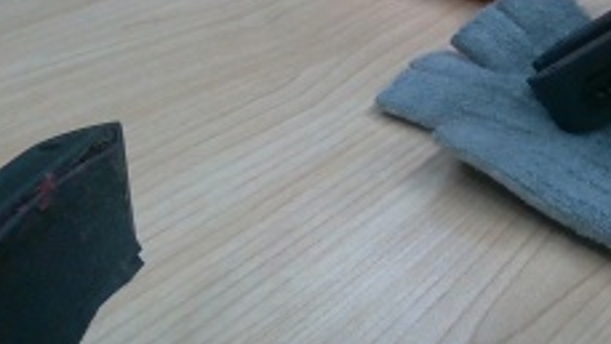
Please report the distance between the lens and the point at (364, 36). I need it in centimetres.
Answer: 26.7 cm
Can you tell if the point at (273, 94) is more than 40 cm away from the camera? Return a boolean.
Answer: false
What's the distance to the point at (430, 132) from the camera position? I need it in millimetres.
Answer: 209 mm
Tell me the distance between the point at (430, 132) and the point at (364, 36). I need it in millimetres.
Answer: 78 mm
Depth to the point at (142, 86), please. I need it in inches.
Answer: 9.6 in
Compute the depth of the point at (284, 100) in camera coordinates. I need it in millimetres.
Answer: 231 mm
